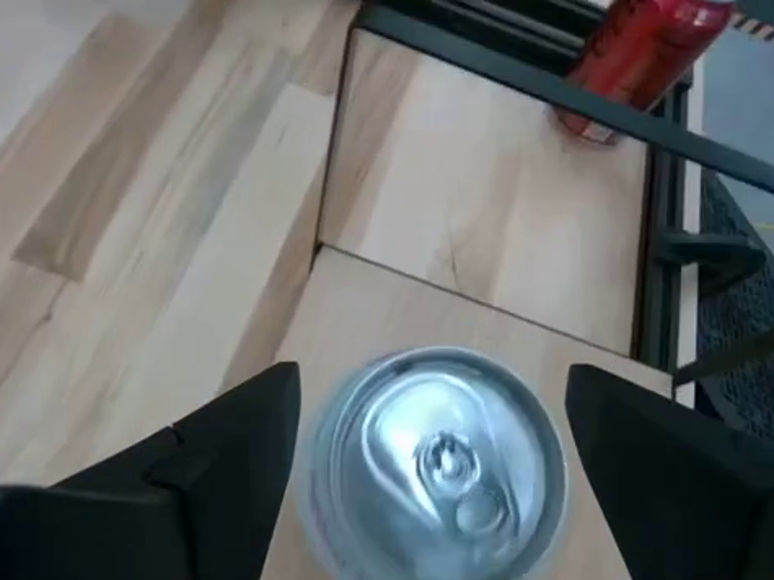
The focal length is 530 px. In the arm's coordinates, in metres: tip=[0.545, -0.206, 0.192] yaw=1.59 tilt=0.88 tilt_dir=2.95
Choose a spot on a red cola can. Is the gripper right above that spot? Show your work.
Red cola can: at (652, 35)
Going straight down, the gripper lands at: (320, 499)
Offset right in the image: about 0.168 m
Offset up in the image: about 0.248 m
Image right, in the arm's axes = (cos(yaw), sin(yaw)) = (cos(1.59), sin(1.59)) = (-0.019, 1.000)
Image up, in the arm's axes = (-sin(yaw), cos(yaw)) = (-1.000, -0.019)
Move = offset right * image right + offset up * image up = 0.168 * (-0.019, 1.000) + 0.248 * (-1.000, -0.019) = (-0.251, 0.163) m
New position = tip + move = (0.545, -0.206) + (-0.251, 0.163) = (0.294, -0.043) m
Length of the move = sqrt((-0.251)^2 + 0.163^2) = 0.299 m
Lined up (within 0.02 m)? 0.299 >= 0.02, so no
